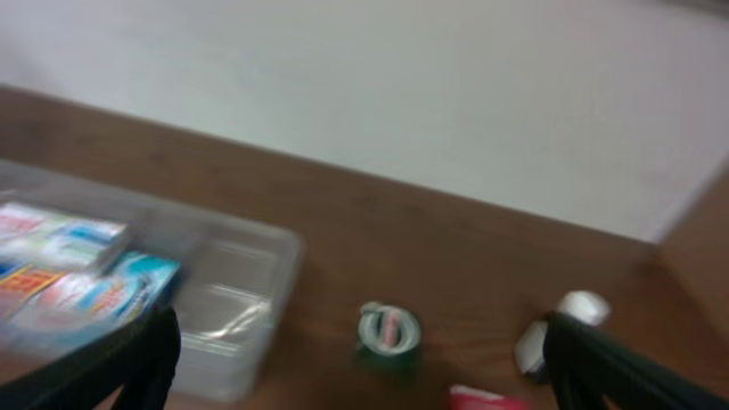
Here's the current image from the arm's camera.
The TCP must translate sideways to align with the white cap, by 0.210m to the right.
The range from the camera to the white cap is 0.348m.
